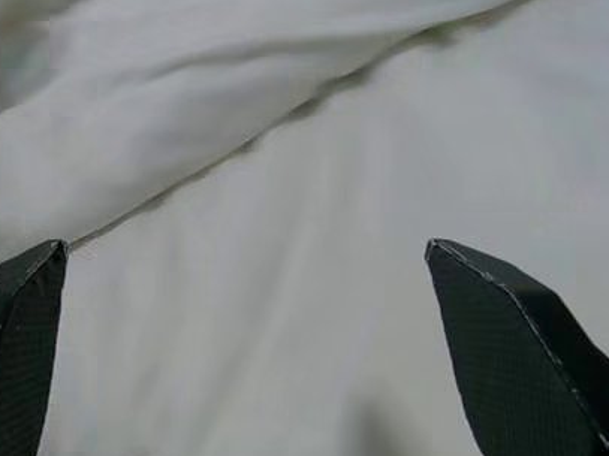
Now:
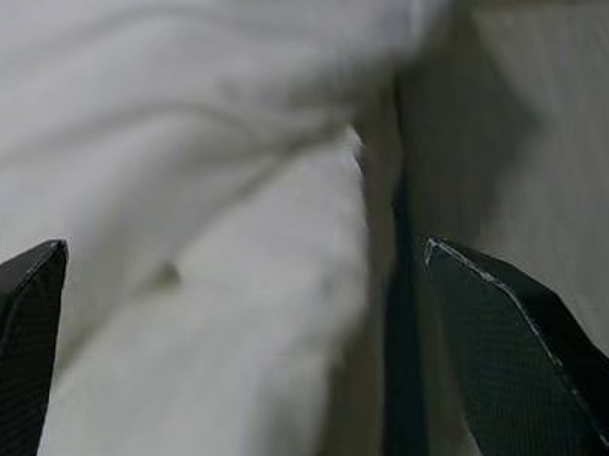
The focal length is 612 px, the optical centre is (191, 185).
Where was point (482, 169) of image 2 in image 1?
out of view
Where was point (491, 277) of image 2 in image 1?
on the gripper
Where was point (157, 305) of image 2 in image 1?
hidden
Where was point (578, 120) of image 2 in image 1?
out of view
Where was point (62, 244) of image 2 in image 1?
on the gripper
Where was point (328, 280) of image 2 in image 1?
out of view
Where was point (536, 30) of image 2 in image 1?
out of view
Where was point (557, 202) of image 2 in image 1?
out of view
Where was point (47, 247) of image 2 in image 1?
on the gripper
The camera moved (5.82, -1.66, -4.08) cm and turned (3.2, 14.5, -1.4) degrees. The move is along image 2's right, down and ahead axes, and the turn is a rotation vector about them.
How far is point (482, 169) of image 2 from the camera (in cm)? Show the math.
In image 1: out of view, so can't triangulate
Depth by eye: about 83.1 cm
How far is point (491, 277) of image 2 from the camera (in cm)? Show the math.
In image 1: it moves with the camera, so can't triangulate
Depth by eye: about 9.1 cm
